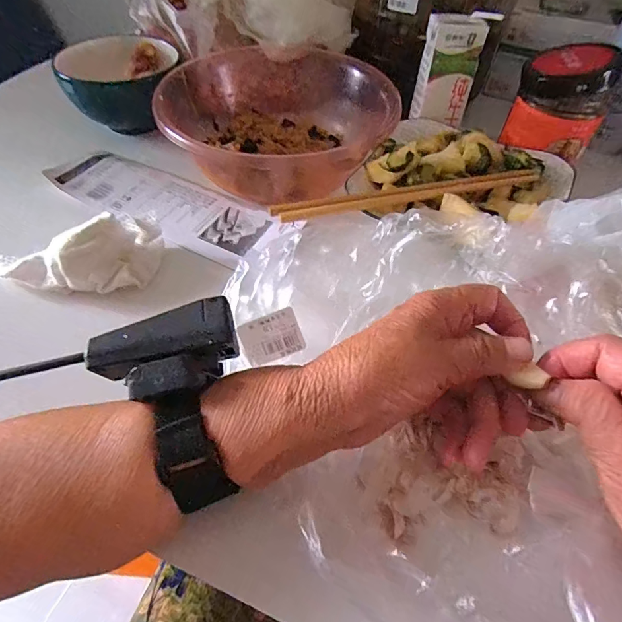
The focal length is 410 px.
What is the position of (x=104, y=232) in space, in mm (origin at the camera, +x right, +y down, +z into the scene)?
(-156, -59, 311)

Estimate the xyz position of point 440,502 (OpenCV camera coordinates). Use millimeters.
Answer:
(69, 102, 219)

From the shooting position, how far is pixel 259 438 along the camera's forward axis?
0.607ft

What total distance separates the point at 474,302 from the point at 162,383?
165 mm

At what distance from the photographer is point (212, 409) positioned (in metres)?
0.19

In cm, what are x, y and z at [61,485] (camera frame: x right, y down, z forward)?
(-10.9, 7.7, 18.0)

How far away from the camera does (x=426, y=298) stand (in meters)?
0.21

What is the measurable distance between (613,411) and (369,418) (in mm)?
108

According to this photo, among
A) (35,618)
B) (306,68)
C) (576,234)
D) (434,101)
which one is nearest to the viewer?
(576,234)

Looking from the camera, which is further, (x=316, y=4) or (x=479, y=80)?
(x=479, y=80)

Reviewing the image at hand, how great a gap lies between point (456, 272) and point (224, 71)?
1.099 ft

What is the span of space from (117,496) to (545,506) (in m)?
0.22

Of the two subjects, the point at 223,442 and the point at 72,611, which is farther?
the point at 72,611

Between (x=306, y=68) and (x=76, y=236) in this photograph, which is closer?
(x=76, y=236)

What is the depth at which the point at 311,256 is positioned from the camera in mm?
292

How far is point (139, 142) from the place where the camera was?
1.540 feet

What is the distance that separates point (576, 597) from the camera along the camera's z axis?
0.18 m

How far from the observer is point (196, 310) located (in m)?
0.21

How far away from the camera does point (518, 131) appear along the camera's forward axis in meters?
0.41

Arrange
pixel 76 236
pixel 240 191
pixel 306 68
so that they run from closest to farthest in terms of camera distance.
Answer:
pixel 76 236 < pixel 240 191 < pixel 306 68

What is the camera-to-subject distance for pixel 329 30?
45.3cm

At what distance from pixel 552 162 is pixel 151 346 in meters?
0.40

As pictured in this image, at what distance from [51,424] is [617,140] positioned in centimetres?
58.0
